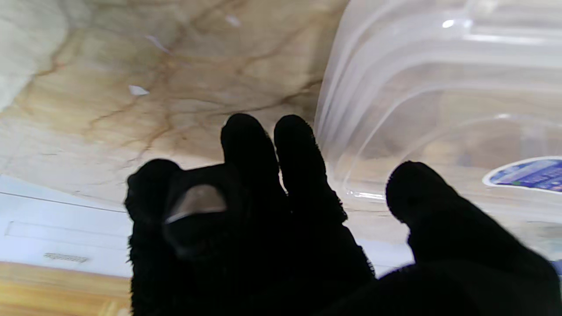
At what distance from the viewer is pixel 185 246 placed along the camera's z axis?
0.223 feet

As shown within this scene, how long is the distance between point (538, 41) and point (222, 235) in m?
0.106

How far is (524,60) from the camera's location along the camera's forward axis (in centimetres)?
7.1

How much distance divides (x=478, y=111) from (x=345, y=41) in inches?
2.51

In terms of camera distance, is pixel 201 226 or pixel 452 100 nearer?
pixel 201 226

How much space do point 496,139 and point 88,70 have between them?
0.589ft

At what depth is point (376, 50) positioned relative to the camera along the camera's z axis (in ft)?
0.249

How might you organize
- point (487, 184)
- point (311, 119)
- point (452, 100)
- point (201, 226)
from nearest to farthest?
1. point (201, 226)
2. point (452, 100)
3. point (311, 119)
4. point (487, 184)

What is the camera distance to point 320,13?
0.066 meters

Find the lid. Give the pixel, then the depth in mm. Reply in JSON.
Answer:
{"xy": [438, 101], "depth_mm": 91}

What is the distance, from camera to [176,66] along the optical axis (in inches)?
3.53

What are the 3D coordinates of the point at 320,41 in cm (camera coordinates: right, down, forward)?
(1.2, -3.6, 7.4)

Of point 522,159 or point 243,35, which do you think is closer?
point 243,35

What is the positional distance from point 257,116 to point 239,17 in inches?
1.94

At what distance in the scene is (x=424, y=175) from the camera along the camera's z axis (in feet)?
0.305

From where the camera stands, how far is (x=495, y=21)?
0.205ft

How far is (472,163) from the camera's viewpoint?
13.2cm

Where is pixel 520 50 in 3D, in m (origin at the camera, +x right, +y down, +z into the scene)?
(0.071, -0.031, 0.069)
